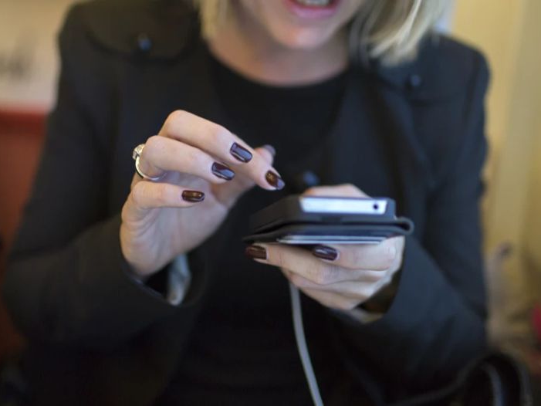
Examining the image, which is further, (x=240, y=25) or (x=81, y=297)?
(x=240, y=25)

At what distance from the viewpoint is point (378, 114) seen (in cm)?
69

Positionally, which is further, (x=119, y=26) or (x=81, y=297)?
(x=119, y=26)

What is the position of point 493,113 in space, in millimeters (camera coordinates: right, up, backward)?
(352, 141, -1050)

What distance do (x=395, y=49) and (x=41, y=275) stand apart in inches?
16.9

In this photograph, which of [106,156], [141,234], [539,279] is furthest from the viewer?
[539,279]

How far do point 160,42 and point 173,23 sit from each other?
1.4 inches

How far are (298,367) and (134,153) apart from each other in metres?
0.29

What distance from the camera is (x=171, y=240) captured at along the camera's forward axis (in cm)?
57

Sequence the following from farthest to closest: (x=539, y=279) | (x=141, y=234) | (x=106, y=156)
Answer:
(x=539, y=279)
(x=106, y=156)
(x=141, y=234)

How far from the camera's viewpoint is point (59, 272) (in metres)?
0.61

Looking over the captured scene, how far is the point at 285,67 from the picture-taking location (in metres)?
0.70

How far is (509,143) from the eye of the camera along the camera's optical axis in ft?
3.28

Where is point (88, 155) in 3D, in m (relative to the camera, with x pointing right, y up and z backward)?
(-0.19, 0.05, -0.67)

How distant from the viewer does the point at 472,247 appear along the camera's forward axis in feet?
2.36

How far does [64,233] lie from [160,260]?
0.15 m

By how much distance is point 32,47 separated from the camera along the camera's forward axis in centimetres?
110

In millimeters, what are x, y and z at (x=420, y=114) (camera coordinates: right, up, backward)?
(159, 94, -700)

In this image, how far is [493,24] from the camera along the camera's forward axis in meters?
1.04

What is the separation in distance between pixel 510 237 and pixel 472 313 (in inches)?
15.6

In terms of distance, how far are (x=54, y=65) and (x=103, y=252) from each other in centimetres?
65

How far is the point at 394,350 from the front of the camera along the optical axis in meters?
0.61
